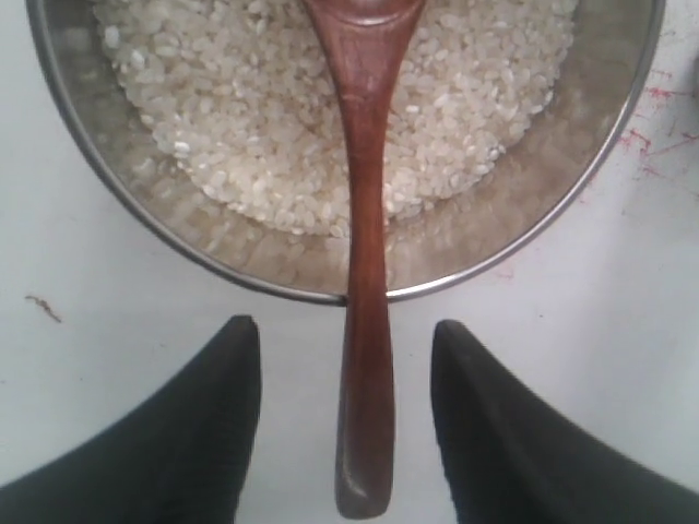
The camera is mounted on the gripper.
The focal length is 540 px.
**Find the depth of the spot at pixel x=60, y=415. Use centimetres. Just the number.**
20.2

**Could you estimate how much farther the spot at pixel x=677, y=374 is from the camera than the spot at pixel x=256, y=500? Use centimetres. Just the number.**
5.6

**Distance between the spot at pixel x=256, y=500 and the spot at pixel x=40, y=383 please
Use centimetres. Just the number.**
10.5

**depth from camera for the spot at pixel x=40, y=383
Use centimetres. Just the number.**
19.6

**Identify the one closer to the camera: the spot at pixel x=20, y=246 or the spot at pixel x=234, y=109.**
spot at pixel x=234, y=109

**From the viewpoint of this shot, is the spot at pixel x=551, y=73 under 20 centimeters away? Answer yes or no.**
yes

